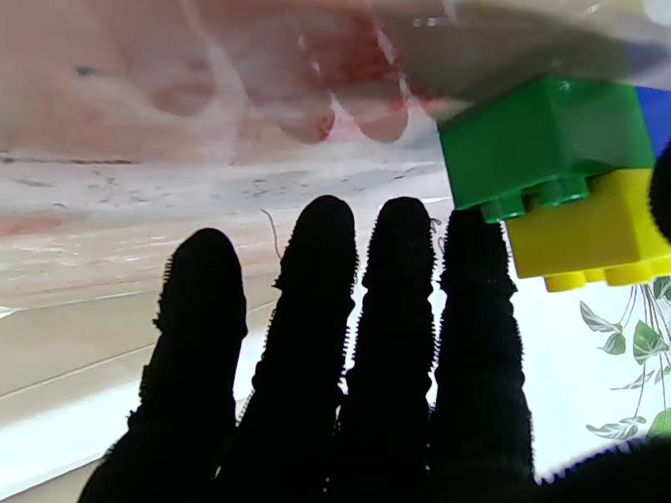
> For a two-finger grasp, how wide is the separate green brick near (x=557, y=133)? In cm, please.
2.2 cm
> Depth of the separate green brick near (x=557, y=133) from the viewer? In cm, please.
7.8 cm
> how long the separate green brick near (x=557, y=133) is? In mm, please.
40 mm
